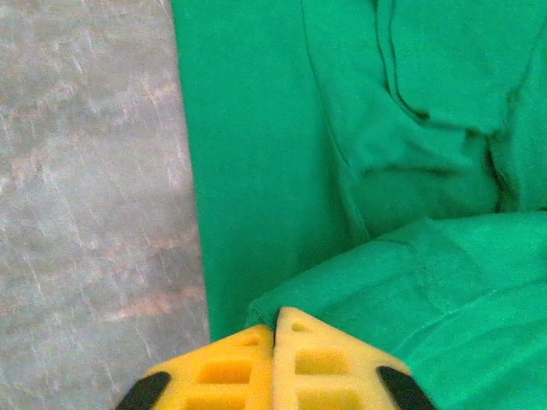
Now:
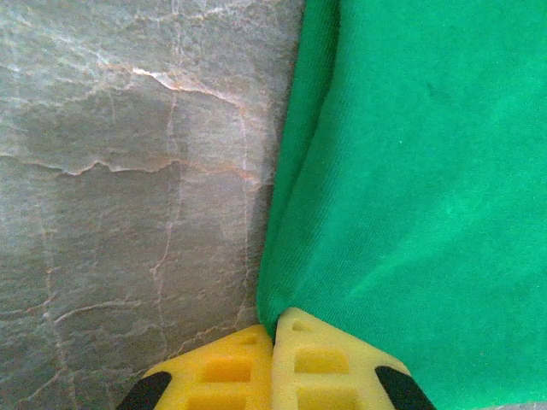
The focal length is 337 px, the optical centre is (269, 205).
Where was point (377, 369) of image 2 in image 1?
on the gripper
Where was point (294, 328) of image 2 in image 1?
moved
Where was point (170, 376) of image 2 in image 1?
on the gripper
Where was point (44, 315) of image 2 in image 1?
out of view
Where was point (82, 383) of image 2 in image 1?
out of view
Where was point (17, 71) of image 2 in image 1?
out of view
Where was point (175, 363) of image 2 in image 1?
on the gripper
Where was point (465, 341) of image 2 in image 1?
out of view
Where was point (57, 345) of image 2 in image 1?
out of view
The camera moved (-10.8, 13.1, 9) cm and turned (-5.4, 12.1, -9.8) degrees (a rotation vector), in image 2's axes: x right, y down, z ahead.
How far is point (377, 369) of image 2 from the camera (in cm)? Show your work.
Match in image 1: it moves with the camera, so can't triangulate
Estimated depth ≈ 6.2 cm
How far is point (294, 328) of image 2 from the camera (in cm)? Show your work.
Match in image 1: it moved, so can't triangulate
Estimated depth ≈ 8.2 cm
